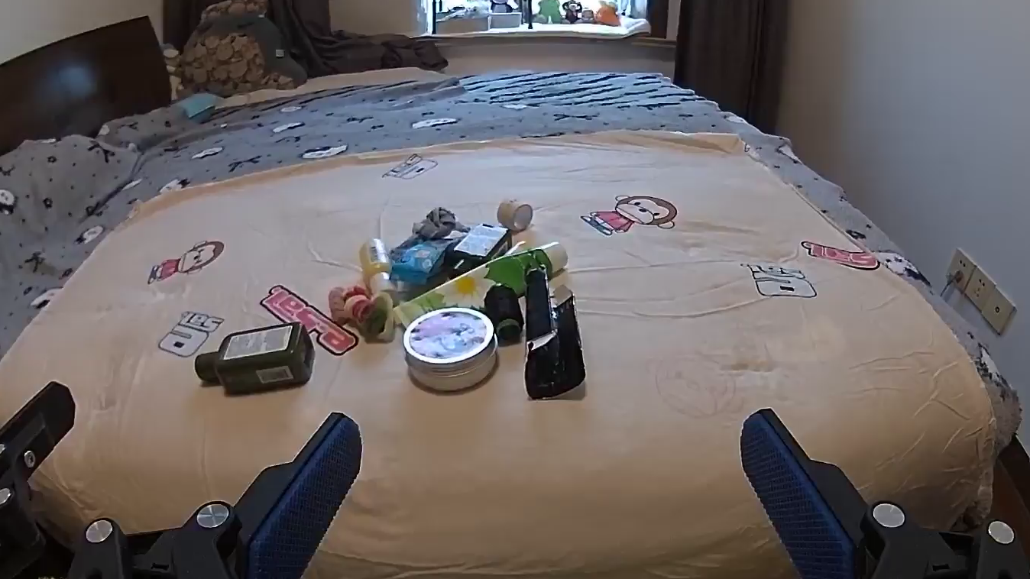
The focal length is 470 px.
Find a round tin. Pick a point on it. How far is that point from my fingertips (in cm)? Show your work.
Where the fingertips would meet: at (549, 417), depth ~ 12.9 cm
Round tin: at (448, 345), depth ~ 32.6 cm
Forward = object depth - fingertip depth = 32.6 - 12.9 = 19.7 cm
Right of the fingertips ~ -7.0 cm
Down from the fingertips ~ 0.4 cm
Distance = sqrt(forward**2 + right**2 + down**2) = sqrt(19.7**2 + (-7.0)**2 + 0.4**2) = 20.9 cm
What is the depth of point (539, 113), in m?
0.916
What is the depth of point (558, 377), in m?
0.312
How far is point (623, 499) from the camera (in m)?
0.270
